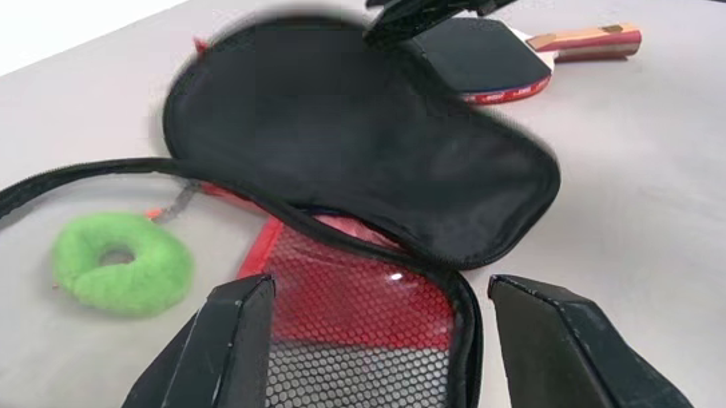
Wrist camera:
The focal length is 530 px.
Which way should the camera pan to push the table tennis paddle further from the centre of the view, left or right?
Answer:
left
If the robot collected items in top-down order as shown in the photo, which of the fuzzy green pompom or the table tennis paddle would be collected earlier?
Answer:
the table tennis paddle
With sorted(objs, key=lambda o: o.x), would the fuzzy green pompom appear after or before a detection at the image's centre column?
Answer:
before
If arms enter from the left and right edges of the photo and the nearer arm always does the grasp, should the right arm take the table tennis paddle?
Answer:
yes
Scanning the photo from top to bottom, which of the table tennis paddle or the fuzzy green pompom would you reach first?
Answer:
the table tennis paddle
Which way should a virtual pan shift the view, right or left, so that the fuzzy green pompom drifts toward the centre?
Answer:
left
